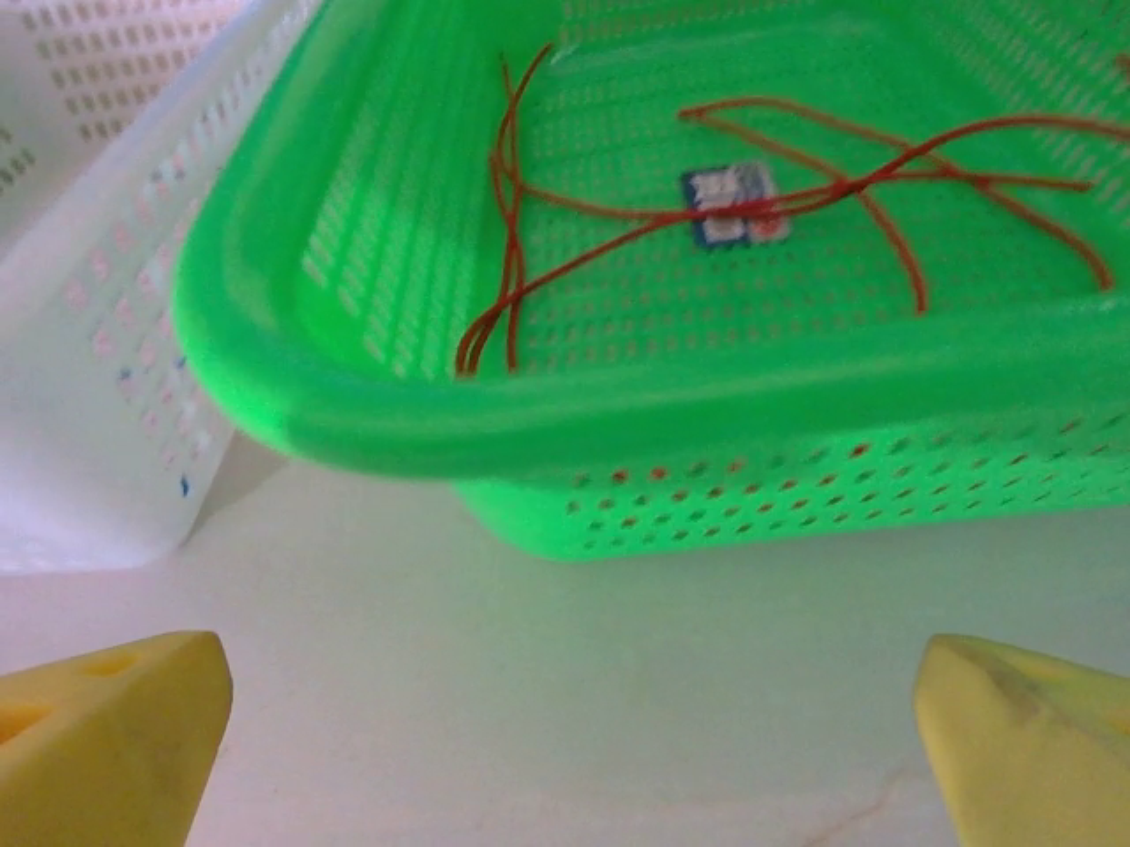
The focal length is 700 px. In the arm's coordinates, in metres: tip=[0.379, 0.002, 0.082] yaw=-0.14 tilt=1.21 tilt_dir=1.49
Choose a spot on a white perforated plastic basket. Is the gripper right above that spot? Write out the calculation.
White perforated plastic basket: at (112, 436)
Spot straight below the gripper: (620, 805)
Error right in the image ≈ -0.109 m
Error up in the image ≈ 0.065 m
Image right, in the arm's axes = (cos(yaw), sin(yaw)) = (cos(-0.14), sin(-0.14)) = (0.990, -0.140)
Image up, in the arm's axes = (-sin(yaw), cos(yaw)) = (0.140, 0.990)
Move = error right · image right + error up · image up = -0.109 · (0.990, -0.140) + 0.065 · (0.140, 0.990) = (-0.099, 0.080) m
New position = tip + move = (0.379, 0.002) + (-0.099, 0.080) = (0.280, 0.082) m
Length of the move = √((-0.099)² + 0.080²) = 0.127 m
Lined up (within 0.02 m)? 0.127 ≥ 0.02, so no
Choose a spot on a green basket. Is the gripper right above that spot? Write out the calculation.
Green basket: at (703, 397)
Spot straight below the gripper: (620, 805)
Error right in the image ≈ 0.021 m
Error up in the image ≈ 0.023 m
Image right, in the arm's axes = (cos(yaw), sin(yaw)) = (cos(-0.14), sin(-0.14)) = (0.990, -0.140)
Image up, in the arm's axes = (-sin(yaw), cos(yaw)) = (0.140, 0.990)
Move = error right · image right + error up · image up = 0.021 · (0.990, -0.140) + 0.023 · (0.140, 0.990) = (0.024, 0.020) m
New position = tip + move = (0.379, 0.002) + (0.024, 0.020) = (0.403, 0.022) m
Length of the move = √(0.024² + 0.020²) = 0.031 m
Lined up (within 0.02 m)? 0.031 ≥ 0.02, so no
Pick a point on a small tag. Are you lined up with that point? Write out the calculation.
Small tag: at (738, 184)
Spot straight below the gripper: (620, 805)
Error right in the image ≈ 0.059 m
Error up in the image ≈ 0.219 m
Image right, in the arm's axes = (cos(yaw), sin(yaw)) = (cos(-0.14), sin(-0.14)) = (0.990, -0.140)
Image up, in the arm's axes = (-sin(yaw), cos(yaw)) = (0.140, 0.990)
Move = error right · image right + error up · image up = 0.059 · (0.990, -0.140) + 0.219 · (0.140, 0.990) = (0.089, 0.209) m
New position = tip + move = (0.379, 0.002) + (0.089, 0.209) = (0.468, 0.211) m
Length of the move = √(0.089² + 0.209²) = 0.227 m
Lined up (within 0.02 m)? 0.227 ≥ 0.02, so no
